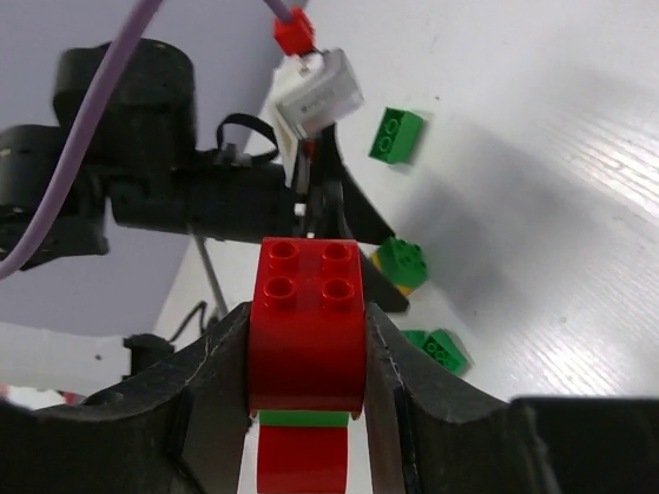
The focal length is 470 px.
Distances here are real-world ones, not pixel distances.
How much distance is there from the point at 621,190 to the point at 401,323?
18.9cm

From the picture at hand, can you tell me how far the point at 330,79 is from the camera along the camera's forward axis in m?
0.24

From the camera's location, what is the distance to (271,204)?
292mm

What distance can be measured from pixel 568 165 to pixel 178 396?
0.29 meters

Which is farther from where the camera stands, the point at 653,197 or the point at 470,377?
the point at 470,377

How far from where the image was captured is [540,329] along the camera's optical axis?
0.29 metres

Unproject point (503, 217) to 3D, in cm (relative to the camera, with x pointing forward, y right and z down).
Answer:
(32.6, 12.2, -2.1)

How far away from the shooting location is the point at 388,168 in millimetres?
437

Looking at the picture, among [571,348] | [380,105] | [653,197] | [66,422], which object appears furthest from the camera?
[380,105]

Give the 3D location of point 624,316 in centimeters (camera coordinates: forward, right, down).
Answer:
(25.2, 16.1, 3.8)

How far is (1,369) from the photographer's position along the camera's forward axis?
44.0 cm

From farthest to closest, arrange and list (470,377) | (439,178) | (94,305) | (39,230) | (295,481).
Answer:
(94,305) → (439,178) → (470,377) → (39,230) → (295,481)

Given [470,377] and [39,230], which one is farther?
[470,377]

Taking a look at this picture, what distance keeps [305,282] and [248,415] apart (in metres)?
0.04

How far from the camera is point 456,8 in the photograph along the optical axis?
40.1cm

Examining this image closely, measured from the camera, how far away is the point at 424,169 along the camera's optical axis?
1.306ft

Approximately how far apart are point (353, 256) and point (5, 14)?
0.64 meters

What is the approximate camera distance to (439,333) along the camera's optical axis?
1.119 feet

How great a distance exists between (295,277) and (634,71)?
25.8 cm

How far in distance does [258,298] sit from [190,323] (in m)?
0.69

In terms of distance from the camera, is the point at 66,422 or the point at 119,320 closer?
the point at 66,422

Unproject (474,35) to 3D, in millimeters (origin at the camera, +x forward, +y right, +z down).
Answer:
(380, 118, -173)

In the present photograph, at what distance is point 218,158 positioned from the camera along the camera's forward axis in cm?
29.5
